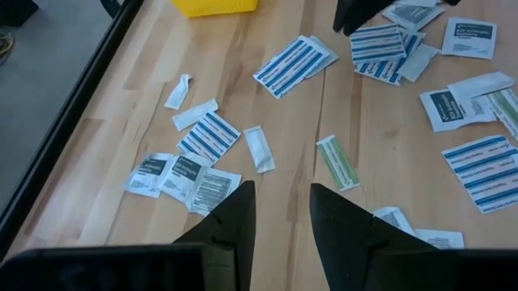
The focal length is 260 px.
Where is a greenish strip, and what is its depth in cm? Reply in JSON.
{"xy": [337, 162], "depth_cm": 27.4}
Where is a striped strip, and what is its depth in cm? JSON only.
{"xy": [209, 135], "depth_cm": 32.6}
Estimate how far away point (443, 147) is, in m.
0.256
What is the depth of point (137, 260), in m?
0.036
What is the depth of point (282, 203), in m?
0.269
